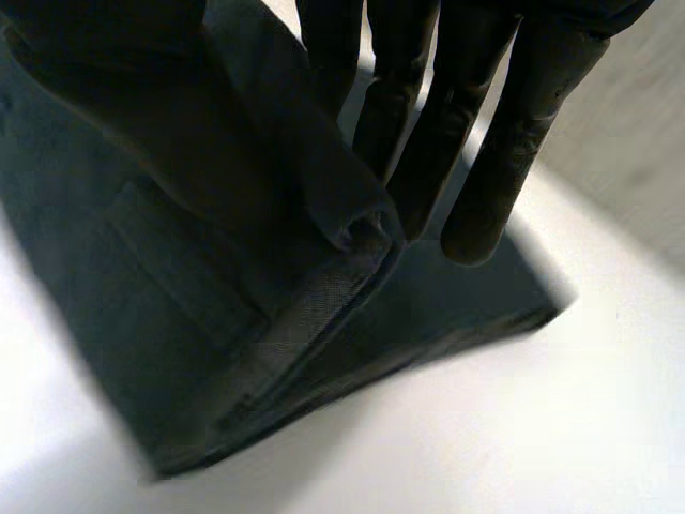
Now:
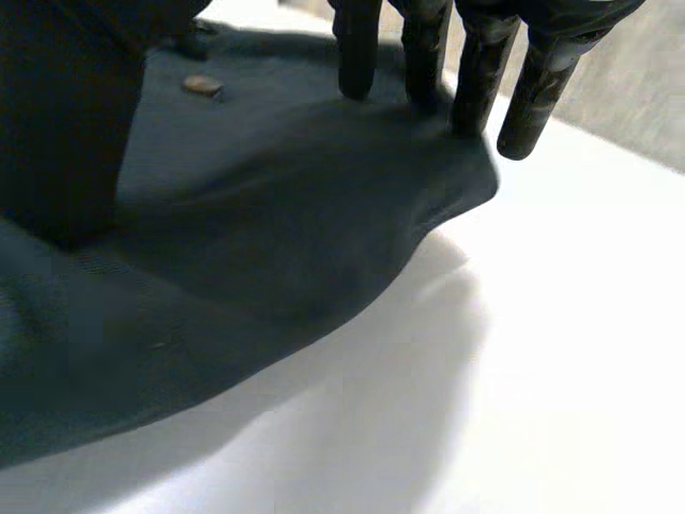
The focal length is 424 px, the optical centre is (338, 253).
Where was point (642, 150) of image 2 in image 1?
[562, 178]
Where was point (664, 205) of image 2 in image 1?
[554, 227]
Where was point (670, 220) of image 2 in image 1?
[553, 240]
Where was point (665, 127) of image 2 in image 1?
[582, 163]
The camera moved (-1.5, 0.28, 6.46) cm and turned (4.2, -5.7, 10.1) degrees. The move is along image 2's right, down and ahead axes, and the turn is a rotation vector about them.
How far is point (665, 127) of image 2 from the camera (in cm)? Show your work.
In image 1: (582, 163)
Lens distortion: small
Corrected for the turn = (582, 163) rotated by (-4.2, 5.7, -10.1) degrees = (618, 143)
Shift in x = 618 - 665 = -47 px
Pixels from centre = 618 - 338 = 280 px
Depth = (focal length · move right - pixels from centre · move ahead) / shift = (424 · (-1.5) - 280 · 6.46) / (-47) = (-636 - 1808.8) / (-47) = -2444.8 / (-47) = 52.0 cm
